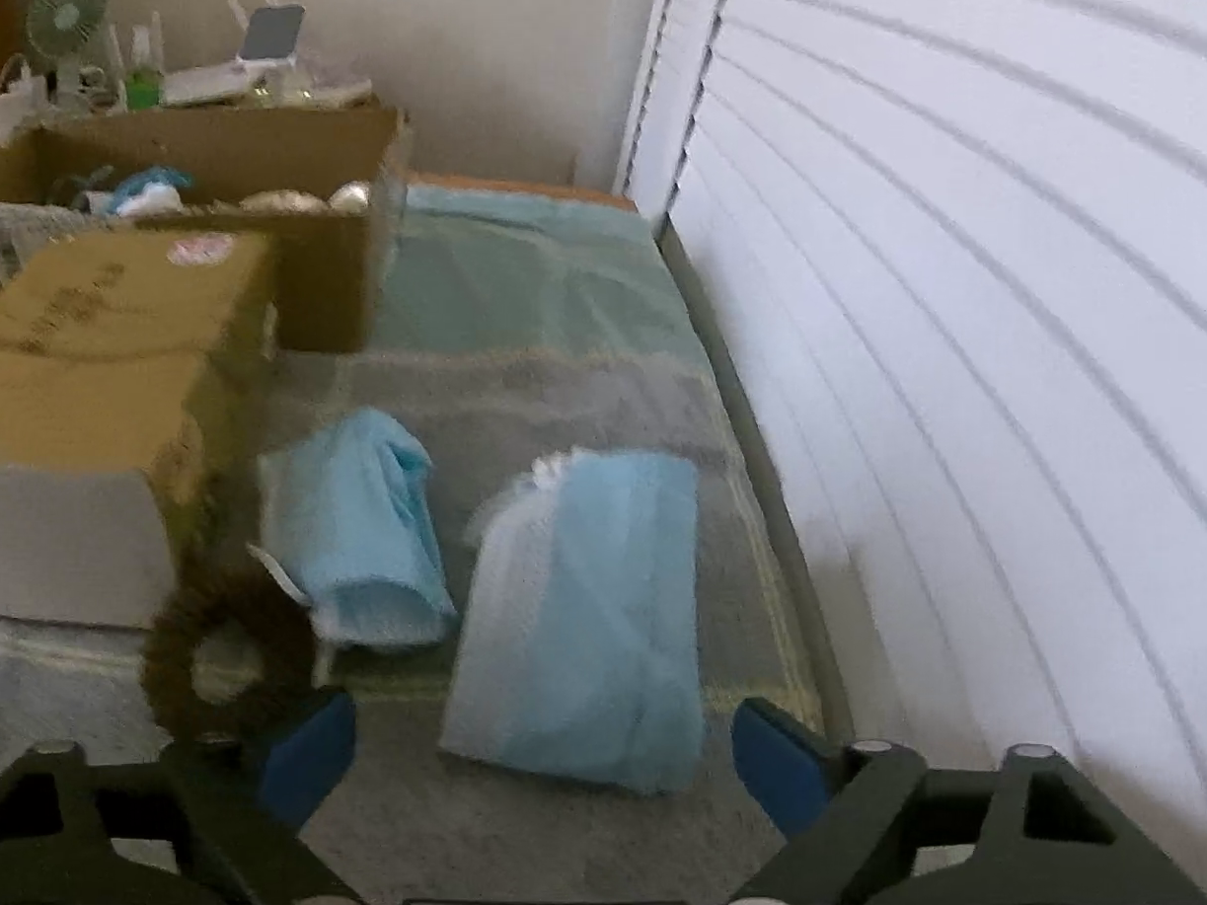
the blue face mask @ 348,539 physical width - 5 cm
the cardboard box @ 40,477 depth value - 14 cm
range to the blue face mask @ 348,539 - 16 cm
